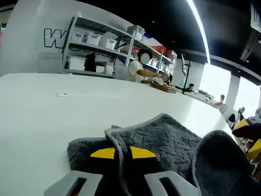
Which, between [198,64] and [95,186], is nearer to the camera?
[95,186]

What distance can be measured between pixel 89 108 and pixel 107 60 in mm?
2870

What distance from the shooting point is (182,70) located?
1.829 meters

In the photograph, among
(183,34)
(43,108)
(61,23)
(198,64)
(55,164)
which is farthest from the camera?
(198,64)

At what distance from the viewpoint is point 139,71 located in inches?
56.82

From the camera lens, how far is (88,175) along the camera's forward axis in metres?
0.056

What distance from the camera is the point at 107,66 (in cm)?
248.2

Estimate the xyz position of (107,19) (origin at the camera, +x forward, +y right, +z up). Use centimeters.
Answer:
(231.1, -60.6, 224.2)

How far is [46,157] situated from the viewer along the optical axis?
8.0 centimetres

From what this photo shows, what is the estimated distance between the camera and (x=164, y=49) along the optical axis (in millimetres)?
4490

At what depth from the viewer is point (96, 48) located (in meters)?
1.869

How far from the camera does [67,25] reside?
5.499ft

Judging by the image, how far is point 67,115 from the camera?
0.622 feet

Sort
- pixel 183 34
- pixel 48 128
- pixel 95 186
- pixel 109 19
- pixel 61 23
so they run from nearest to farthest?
pixel 95 186 < pixel 48 128 < pixel 61 23 < pixel 109 19 < pixel 183 34

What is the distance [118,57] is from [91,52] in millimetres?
834

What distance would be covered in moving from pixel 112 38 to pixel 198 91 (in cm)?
328.4

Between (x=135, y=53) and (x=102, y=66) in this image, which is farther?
(x=135, y=53)

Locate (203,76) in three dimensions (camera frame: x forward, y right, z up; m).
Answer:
(4.584, 3.977, 1.182)

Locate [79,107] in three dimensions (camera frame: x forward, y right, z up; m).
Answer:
(0.244, -0.130, -0.025)

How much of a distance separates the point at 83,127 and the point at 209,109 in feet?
3.870

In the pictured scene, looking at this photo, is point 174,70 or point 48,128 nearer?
point 48,128

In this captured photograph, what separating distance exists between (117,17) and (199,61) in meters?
4.672

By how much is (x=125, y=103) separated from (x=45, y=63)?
1.767 m
